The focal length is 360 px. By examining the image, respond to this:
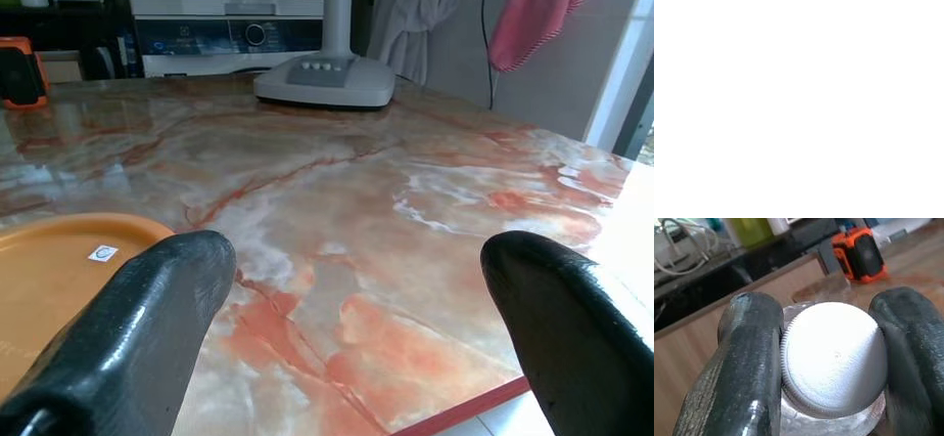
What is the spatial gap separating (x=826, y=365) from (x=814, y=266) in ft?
3.474

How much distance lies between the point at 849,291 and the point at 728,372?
616 millimetres

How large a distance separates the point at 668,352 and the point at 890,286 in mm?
773

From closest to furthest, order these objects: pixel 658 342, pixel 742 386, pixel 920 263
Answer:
1. pixel 742 386
2. pixel 920 263
3. pixel 658 342

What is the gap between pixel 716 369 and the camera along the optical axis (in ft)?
0.224

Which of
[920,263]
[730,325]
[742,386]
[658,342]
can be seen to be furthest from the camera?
[658,342]

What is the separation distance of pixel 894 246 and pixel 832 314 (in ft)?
2.481

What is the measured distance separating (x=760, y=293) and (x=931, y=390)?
0.171 feet

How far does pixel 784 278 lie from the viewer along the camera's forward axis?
1.115 meters

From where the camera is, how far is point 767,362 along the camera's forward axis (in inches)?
2.87

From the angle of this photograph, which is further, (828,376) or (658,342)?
(658,342)

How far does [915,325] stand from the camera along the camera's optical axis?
0.263ft

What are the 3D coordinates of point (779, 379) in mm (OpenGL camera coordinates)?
(-4, -11, -78)

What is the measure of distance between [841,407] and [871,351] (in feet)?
0.050

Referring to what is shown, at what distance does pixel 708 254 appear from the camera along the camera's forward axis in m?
1.450

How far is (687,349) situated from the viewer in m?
1.123

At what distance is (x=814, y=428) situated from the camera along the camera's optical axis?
10.3cm

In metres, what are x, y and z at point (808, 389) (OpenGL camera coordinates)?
(0.002, -0.014, -0.086)

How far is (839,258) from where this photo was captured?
682 mm

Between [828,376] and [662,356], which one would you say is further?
[662,356]

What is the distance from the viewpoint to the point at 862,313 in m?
0.092

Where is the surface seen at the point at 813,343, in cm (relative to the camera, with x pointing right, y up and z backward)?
(0.4, -0.4, -8.8)

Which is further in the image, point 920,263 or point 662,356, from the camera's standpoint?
point 662,356
